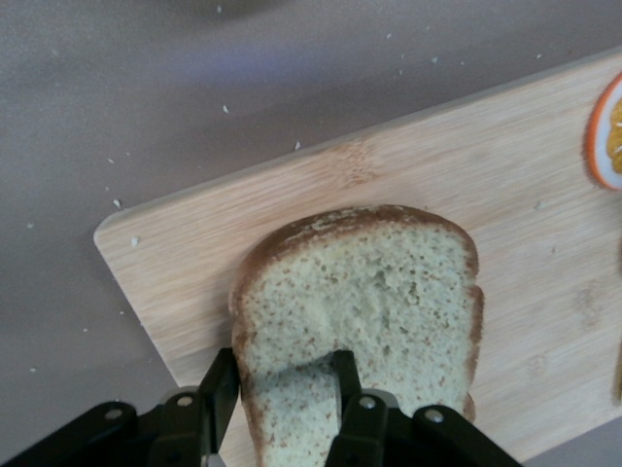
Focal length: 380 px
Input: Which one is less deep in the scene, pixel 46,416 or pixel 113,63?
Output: Pixel 113,63.
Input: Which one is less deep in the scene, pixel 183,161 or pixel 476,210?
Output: Pixel 183,161.
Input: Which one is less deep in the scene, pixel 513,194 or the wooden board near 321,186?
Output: The wooden board near 321,186.
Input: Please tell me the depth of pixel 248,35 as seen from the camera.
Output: 13.3 centimetres.
